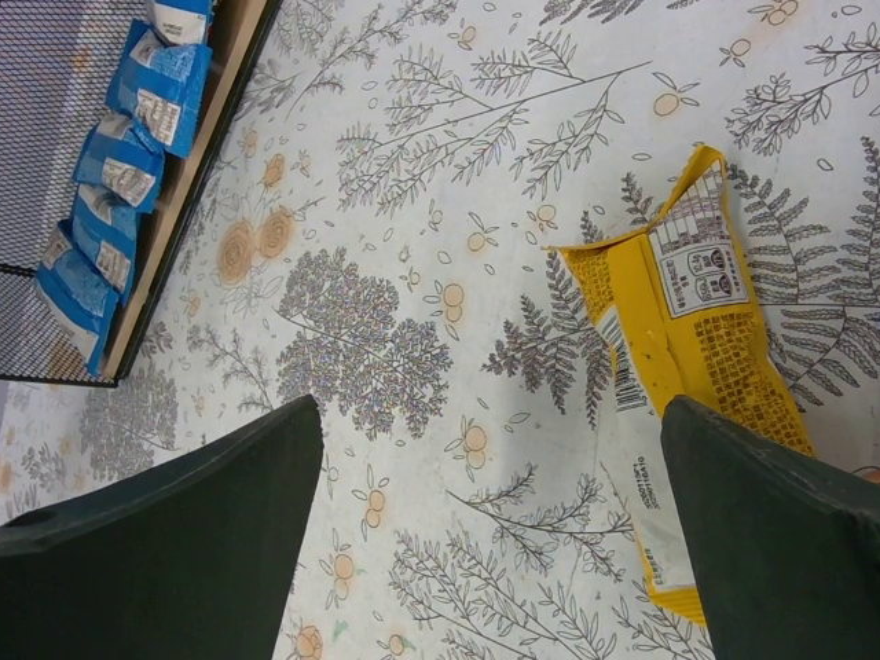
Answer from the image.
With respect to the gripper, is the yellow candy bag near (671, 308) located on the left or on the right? That's right.
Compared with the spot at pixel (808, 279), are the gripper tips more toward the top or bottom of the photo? The gripper tips are nearer the bottom of the photo than the spot at pixel (808, 279).
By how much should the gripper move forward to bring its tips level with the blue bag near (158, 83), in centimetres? About 25.8 cm along the axis.
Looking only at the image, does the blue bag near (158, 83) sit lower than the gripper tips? No.
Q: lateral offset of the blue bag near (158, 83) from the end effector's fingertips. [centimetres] It comes to 19.8 cm left.
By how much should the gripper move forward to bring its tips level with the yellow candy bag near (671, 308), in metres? Roughly 0.028 m.
